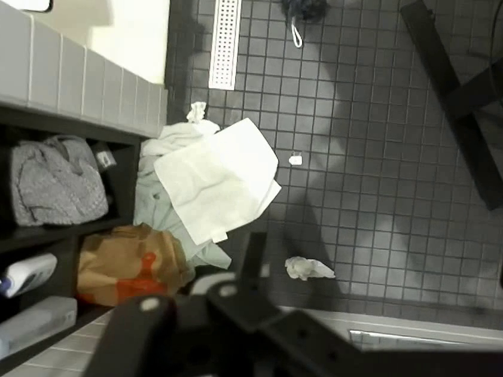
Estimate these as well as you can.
**Question:** Which horizontal direction does the cloth at (x=217, y=173) take toward the white scrap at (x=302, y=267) in this image, right or left?
(1) right (2) left
**Answer:** 1

**Question:** Is the width of the cloth at (x=217, y=173) over 9.2 in?
(1) Yes (2) No
**Answer:** 1

**Question:** In the photo, is the white scrap right or left of the bag at (x=131, y=265)?
(1) left (2) right
**Answer:** 2

**Question:** which way does the bag at (x=131, y=265) move in the image to get to the cloth at (x=217, y=173), up or down?
(1) down (2) up
**Answer:** 2

**Question:** To land on the cloth at (x=217, y=173), should the white scrap move up or down on screen?
(1) down (2) up
**Answer:** 2

